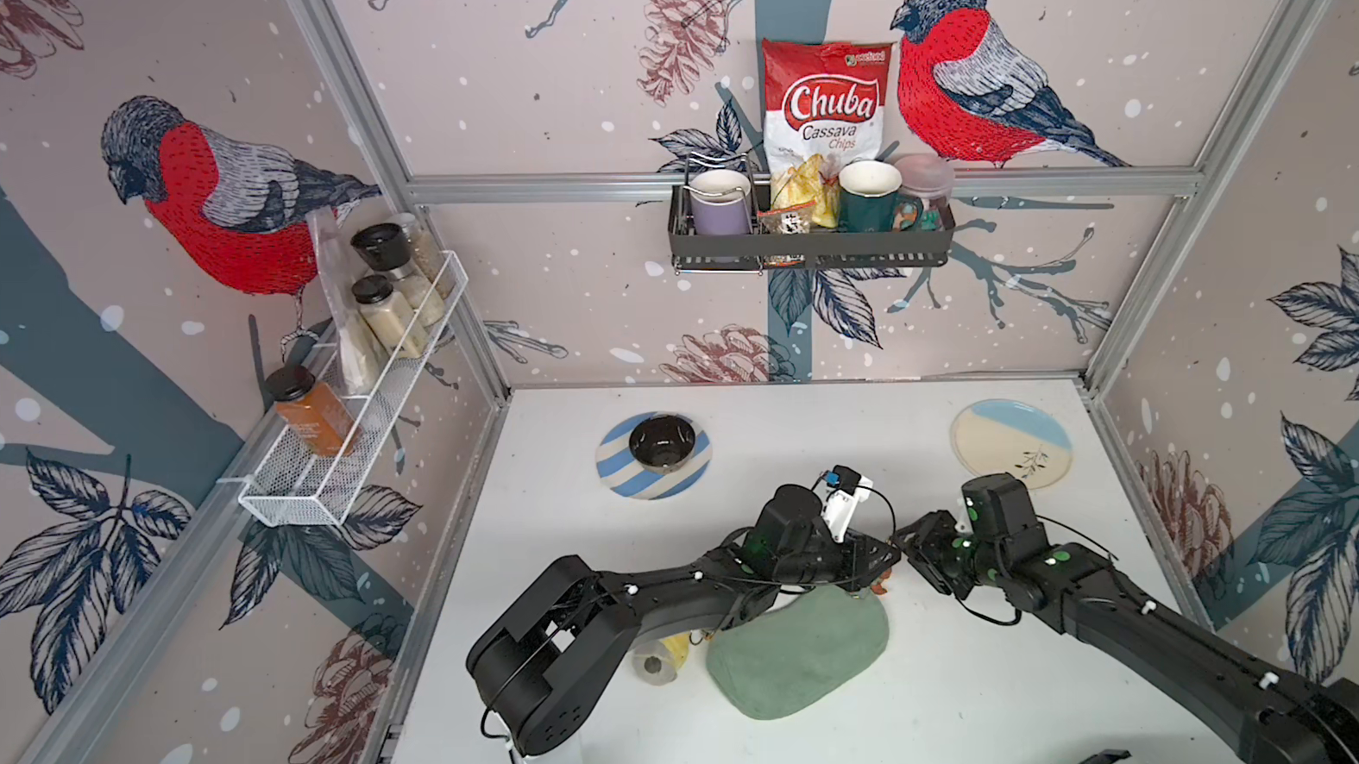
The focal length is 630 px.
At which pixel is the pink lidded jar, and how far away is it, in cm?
(927, 179), 85.9 cm
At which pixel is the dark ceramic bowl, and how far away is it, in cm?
(662, 441), 109.2 cm
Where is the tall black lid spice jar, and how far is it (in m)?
(387, 249), 0.794 m
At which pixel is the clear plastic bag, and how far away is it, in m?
(334, 223), 0.835 m
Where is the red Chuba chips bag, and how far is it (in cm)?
(821, 97), 79.1 cm
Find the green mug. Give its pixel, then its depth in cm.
(871, 194), 80.7 cm
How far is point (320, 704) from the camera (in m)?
0.784
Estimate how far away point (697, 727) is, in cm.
83.5
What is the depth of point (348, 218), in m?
0.856
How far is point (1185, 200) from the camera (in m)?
0.965
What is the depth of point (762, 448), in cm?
112.8
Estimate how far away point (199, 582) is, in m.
0.583
